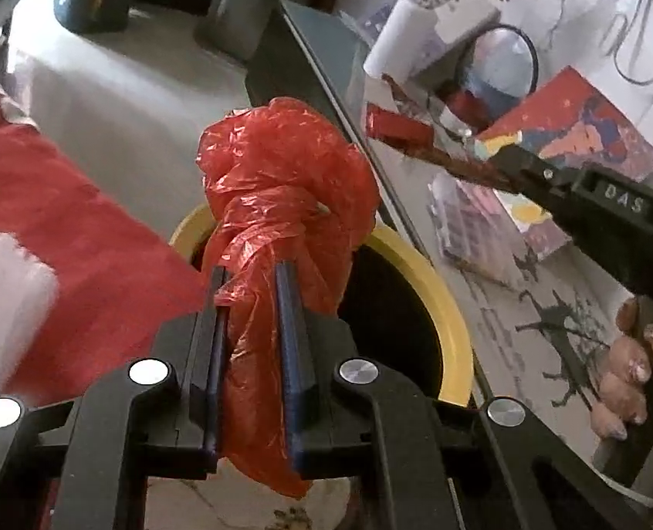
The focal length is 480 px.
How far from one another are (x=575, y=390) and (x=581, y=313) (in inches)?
7.58

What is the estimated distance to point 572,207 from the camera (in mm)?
222

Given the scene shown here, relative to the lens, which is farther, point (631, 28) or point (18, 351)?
point (631, 28)

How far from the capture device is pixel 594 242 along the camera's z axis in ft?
0.76

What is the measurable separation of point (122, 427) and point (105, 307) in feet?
0.52

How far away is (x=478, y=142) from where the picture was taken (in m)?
0.91

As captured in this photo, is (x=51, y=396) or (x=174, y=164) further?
(x=174, y=164)

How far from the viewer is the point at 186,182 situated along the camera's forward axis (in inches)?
45.75

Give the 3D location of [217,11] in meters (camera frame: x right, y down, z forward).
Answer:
(-0.409, -0.983, 1.626)

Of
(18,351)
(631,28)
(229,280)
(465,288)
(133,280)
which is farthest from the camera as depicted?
(631,28)

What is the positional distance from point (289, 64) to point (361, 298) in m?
0.76

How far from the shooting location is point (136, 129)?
1200mm

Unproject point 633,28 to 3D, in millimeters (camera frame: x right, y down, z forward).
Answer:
(616, -401, 692)

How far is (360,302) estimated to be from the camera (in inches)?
19.55

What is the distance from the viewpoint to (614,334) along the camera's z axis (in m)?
0.74

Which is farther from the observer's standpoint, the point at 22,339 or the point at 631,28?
the point at 631,28

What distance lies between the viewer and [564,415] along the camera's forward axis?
1.785ft

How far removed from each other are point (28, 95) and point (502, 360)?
129.8 cm

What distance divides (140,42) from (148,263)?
1621mm

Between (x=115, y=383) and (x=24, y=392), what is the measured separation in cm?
12.6

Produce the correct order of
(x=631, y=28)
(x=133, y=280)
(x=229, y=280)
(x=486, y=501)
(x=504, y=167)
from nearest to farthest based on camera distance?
(x=486, y=501) < (x=229, y=280) < (x=133, y=280) < (x=504, y=167) < (x=631, y=28)

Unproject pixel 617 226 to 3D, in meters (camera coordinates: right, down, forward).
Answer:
(0.139, -0.011, 0.194)

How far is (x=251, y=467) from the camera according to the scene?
105 millimetres
